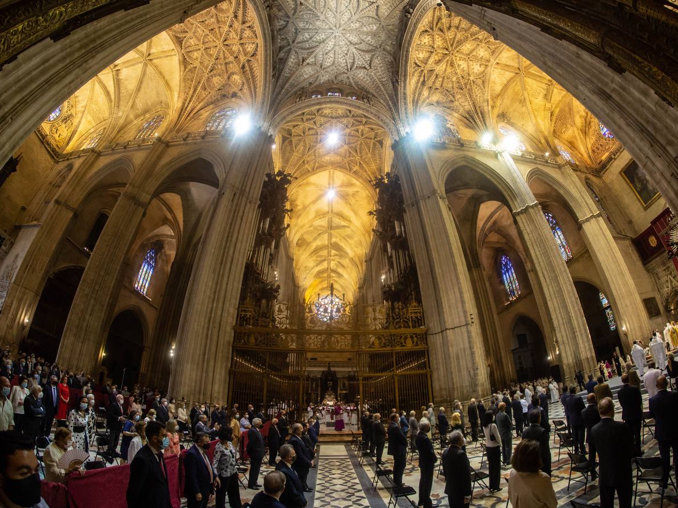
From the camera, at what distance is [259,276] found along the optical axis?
54.2 feet

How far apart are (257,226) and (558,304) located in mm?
13645

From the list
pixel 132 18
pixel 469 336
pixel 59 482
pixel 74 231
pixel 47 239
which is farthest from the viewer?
pixel 74 231

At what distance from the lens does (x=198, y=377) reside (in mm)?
11131

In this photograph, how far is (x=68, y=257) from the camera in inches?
654

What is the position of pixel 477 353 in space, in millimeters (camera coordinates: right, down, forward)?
(4575, 3275, 11467)

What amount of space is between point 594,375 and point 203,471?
12.9 metres

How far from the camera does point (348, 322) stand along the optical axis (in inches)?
554

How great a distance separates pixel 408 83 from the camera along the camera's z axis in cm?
1797

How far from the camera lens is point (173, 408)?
994cm

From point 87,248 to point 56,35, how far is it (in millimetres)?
15103

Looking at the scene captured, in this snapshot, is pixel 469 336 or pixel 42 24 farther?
pixel 469 336

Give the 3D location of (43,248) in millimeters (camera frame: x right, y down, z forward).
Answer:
(-11472, -210, 13939)

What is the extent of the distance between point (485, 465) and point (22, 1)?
33.1 feet

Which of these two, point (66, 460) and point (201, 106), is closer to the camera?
point (66, 460)

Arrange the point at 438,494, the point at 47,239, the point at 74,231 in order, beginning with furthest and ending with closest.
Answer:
the point at 74,231 → the point at 47,239 → the point at 438,494

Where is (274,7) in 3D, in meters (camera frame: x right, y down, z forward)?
(-3.04, -11.68, 16.70)

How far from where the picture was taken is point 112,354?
19798 mm

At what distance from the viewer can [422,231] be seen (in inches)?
567

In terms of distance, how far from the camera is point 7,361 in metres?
8.78

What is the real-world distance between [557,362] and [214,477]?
13.2 metres

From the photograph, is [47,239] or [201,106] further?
[201,106]

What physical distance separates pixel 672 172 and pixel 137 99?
20.8 meters
